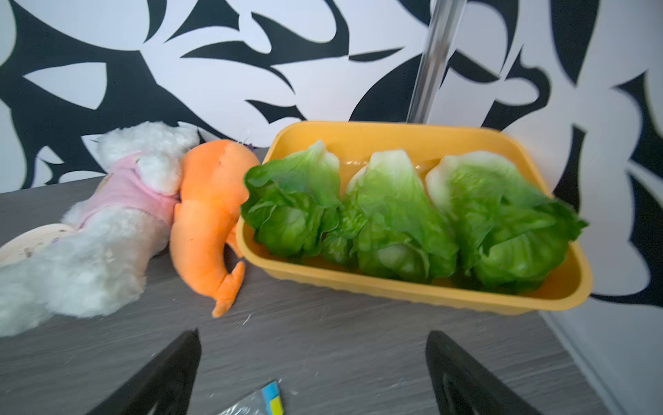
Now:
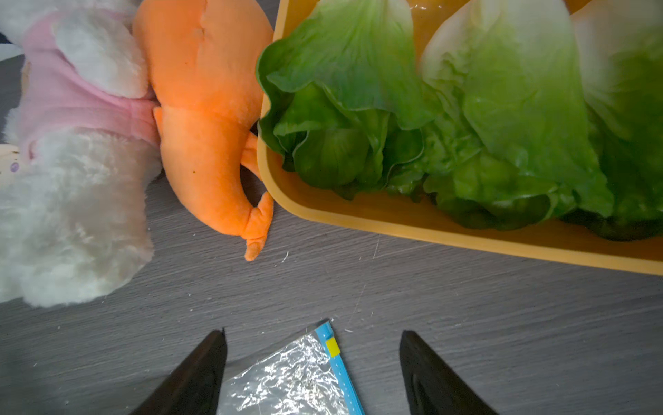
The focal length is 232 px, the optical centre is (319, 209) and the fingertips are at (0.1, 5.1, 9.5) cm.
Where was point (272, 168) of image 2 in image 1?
[245, 237]
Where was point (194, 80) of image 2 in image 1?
[208, 185]
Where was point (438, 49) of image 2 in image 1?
[354, 180]
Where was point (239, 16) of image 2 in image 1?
[242, 158]
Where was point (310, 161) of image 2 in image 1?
[272, 235]
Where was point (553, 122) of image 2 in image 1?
[403, 206]
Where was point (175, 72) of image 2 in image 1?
[197, 181]
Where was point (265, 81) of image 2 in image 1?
[247, 183]
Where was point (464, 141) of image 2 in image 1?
[359, 217]
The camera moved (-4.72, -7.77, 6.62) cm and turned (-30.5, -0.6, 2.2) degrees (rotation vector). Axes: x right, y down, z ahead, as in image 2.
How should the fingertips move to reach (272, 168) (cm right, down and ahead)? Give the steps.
In image 1: (245, 237)
Lens distortion: small, but non-square pixels can throw off triangulation
Depth ≈ 17.6 cm
Right of the camera ≈ -3.5 cm
Down from the camera ≈ -2.9 cm
Offset = (right, down, depth) - fingertips = (-3.5, -2.9, 17.6) - (0.1, 5.1, 9.5) = (-3.6, -8.0, 8.1) cm
Between the fingers? no
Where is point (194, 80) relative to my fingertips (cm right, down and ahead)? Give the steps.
In image 1: (208, 185)
Lens distortion: small, but non-square pixels can throw off triangulation
Depth ≈ 17.5 cm
Right of the camera ≈ -9.4 cm
Down from the camera ≈ -9.1 cm
Offset = (right, down, depth) - fingertips = (-9.4, -9.1, 17.5) - (0.1, 5.1, 9.5) = (-9.5, -14.2, 8.0) cm
Between the fingers? no
